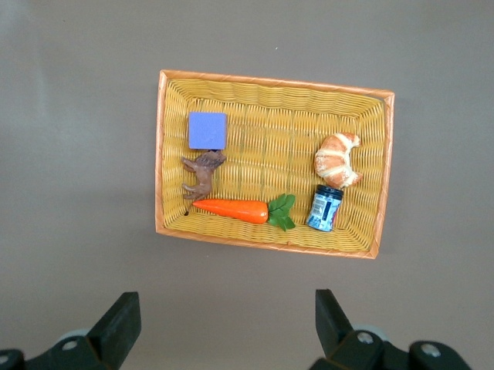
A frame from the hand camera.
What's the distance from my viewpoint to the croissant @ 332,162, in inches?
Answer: 20.3 in
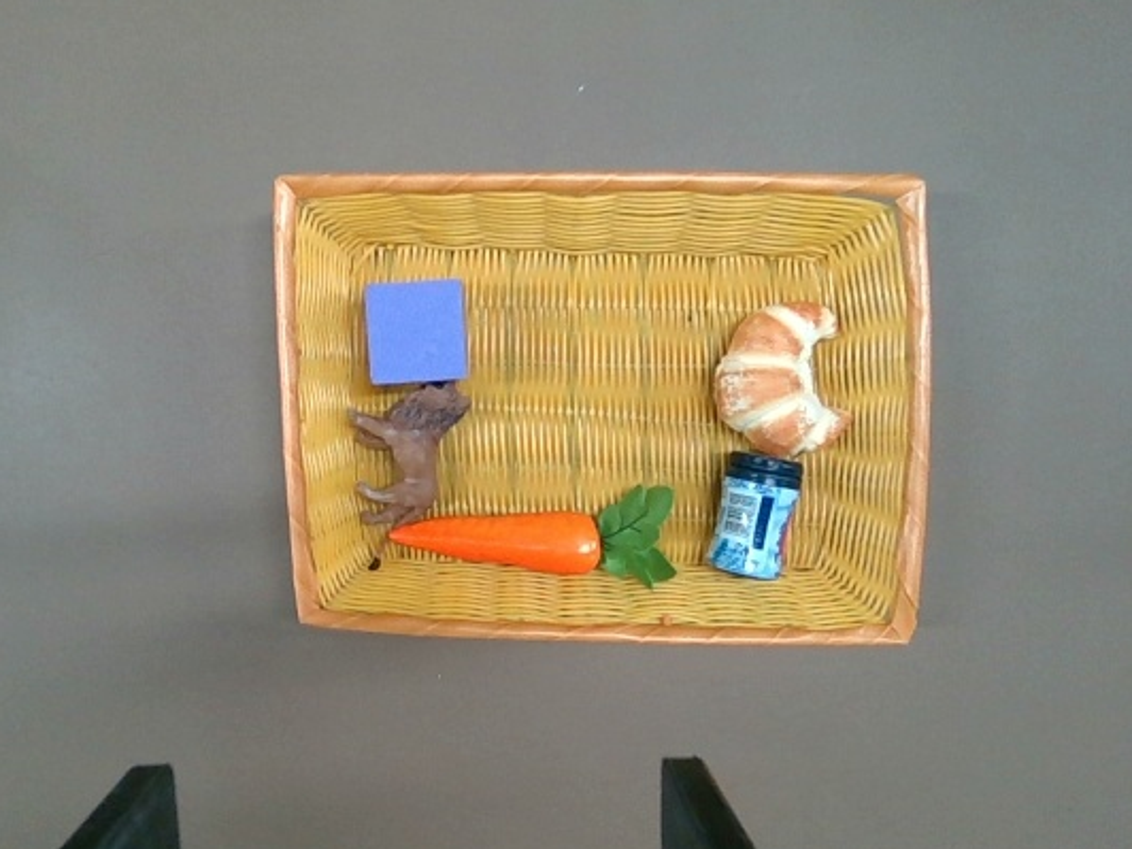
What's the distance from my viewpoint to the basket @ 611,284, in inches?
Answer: 21.9 in
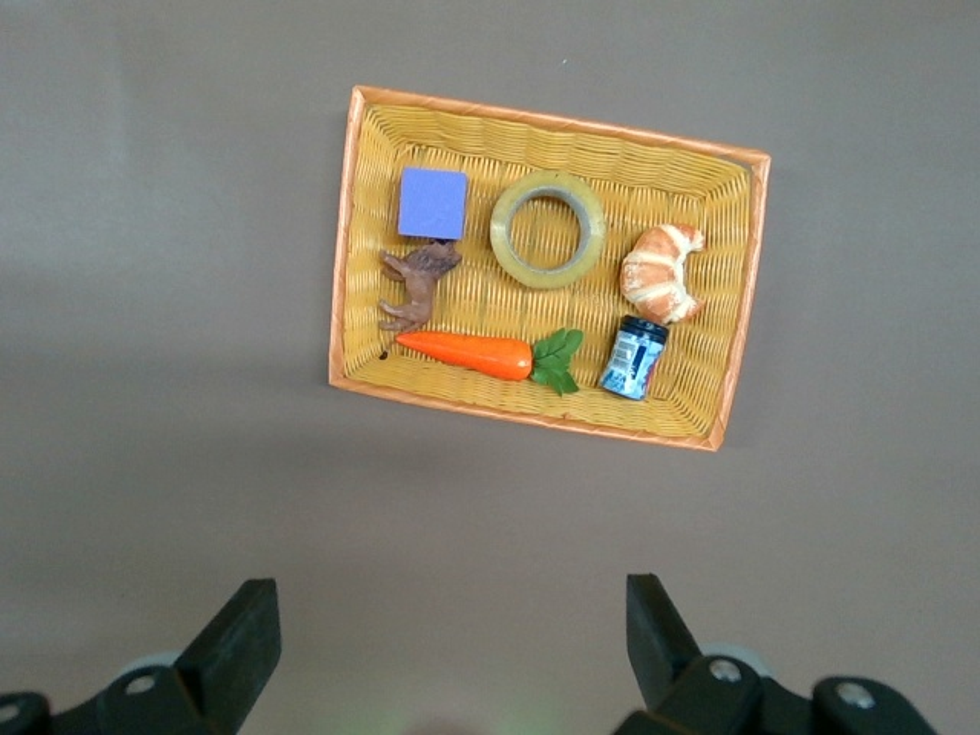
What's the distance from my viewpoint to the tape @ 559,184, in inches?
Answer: 22.2 in
